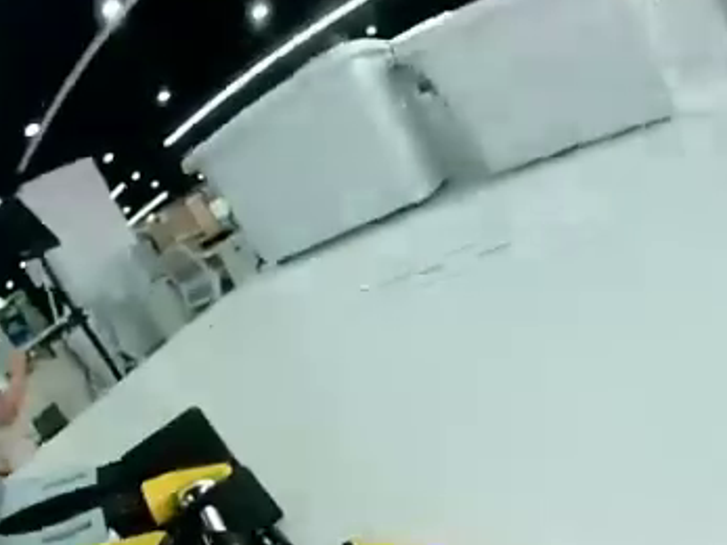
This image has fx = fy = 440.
Seen from the camera, the spot at pixel (21,248) lies at a depth of 57.9 inches.
Looking at the spot at pixel (17,455) and the spot at pixel (420,508), the camera sits closer to the spot at pixel (420,508).
The distance from the camera to the spot at pixel (323,216) is 30.8 inches.
Going straight from the spot at pixel (558,451) to the spot at pixel (21,248) covers 79.4 inches.
Of the pair the spot at pixel (457,288) and the spot at pixel (558,451), the one farther out is the spot at pixel (457,288).
The spot at pixel (17,455) and the spot at pixel (420,508) are 62.0 inches apart.
